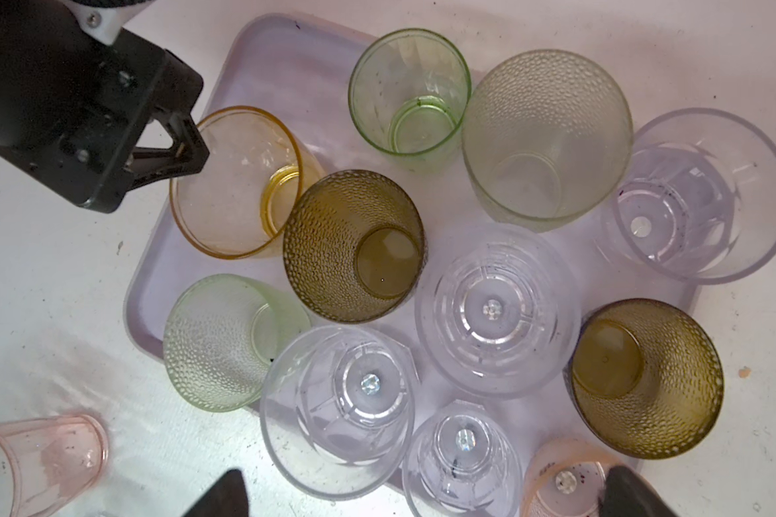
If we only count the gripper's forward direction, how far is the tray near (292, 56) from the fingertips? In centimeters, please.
32.7 cm

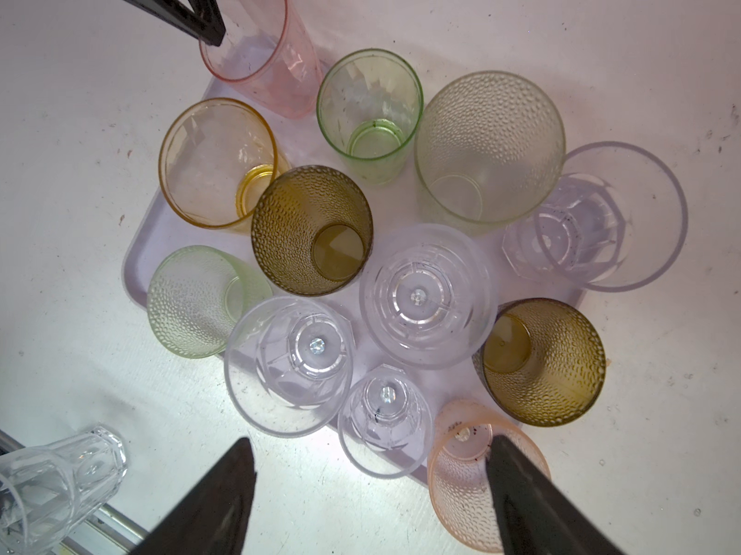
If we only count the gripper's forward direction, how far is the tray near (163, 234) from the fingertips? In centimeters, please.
23.2 cm

